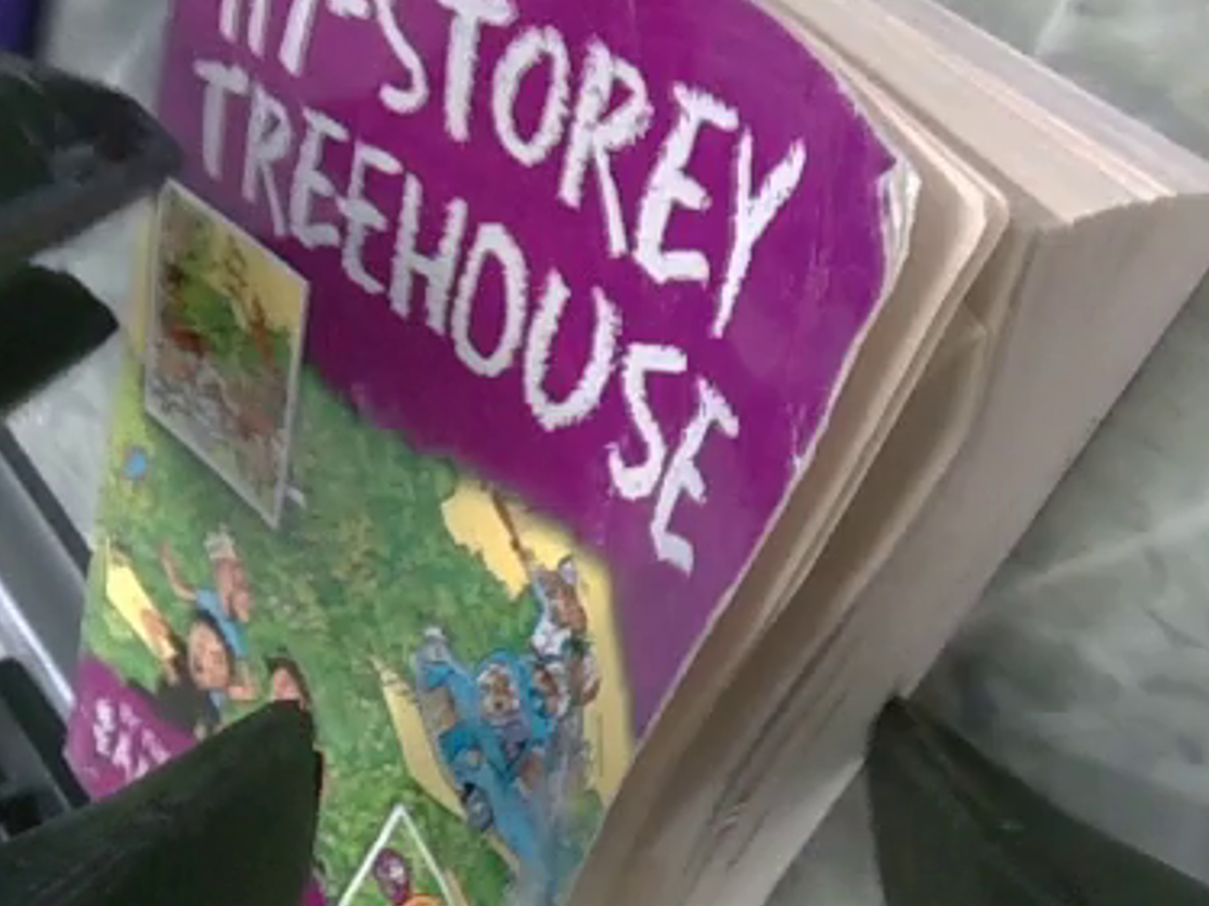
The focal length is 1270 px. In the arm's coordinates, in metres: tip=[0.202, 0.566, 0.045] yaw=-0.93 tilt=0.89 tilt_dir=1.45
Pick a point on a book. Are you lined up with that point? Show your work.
Book: at (633, 311)
Spot straight below the gripper: (589, 733)
Offset right in the picture ≈ 0.020 m
Offset up in the picture ≈ 0.051 m
Picture right, in the arm's axes = (cos(yaw), sin(yaw)) = (cos(-0.93), sin(-0.93)) = (0.598, -0.802)
Picture up, in the arm's axes = (-sin(yaw), cos(yaw)) = (0.802, 0.598)
Move = offset right × picture right + offset up × picture up = 0.020 × (0.598, -0.802) + 0.051 × (0.802, 0.598) = (0.053, 0.014) m
Goal = tip + move = (0.202, 0.566) + (0.053, 0.014) = (0.255, 0.580) m
Length of the move = √(0.053² + 0.014²) = 0.055 m
Lined up (within 0.02 m)? 0.055 ≥ 0.02, so no
